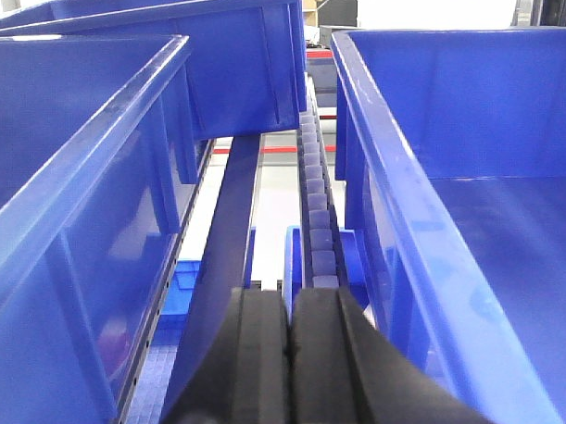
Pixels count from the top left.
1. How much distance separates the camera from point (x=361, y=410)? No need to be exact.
7 centimeters
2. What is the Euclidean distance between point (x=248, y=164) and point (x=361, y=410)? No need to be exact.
52 centimeters
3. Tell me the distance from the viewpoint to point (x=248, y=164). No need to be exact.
58 centimeters
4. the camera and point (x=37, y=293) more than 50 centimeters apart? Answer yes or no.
no
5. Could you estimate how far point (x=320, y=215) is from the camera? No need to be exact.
44 centimeters
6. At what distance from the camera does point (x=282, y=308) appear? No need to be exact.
10 centimeters
